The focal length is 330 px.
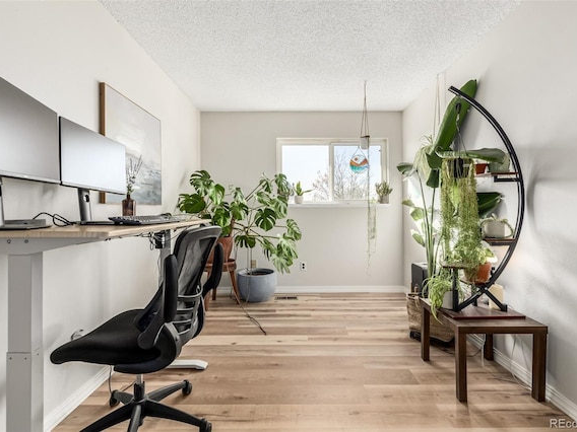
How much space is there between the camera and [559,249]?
1.75m

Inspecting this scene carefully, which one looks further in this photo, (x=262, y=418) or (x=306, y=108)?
(x=306, y=108)

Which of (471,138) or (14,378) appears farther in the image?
(471,138)

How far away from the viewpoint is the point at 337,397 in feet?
6.09

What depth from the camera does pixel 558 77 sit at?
1.73 m

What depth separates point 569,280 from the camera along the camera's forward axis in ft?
5.53

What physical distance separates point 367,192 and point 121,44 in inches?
120

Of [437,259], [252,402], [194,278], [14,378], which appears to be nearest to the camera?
[14,378]

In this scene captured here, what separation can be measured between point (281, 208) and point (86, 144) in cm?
213

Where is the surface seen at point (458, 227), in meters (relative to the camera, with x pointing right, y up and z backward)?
(1.01, -0.07, -1.92)

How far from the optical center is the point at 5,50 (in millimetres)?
1365

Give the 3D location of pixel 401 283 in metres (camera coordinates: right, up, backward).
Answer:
(1.46, -0.87, -4.18)

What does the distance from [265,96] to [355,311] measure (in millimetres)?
2530

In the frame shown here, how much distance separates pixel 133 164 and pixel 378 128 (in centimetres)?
300

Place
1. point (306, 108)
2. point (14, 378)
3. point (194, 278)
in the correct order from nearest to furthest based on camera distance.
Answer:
point (14, 378), point (194, 278), point (306, 108)

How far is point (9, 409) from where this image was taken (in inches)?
41.3

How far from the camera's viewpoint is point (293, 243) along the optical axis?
373 cm

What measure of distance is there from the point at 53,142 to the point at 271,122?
9.90ft

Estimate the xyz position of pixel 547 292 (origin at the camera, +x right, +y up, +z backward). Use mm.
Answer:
(1465, -434, -1836)

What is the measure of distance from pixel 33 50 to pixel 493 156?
2.46 meters

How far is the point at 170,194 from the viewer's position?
323 centimetres

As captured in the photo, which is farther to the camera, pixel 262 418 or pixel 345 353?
pixel 345 353

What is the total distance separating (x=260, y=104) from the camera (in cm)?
391
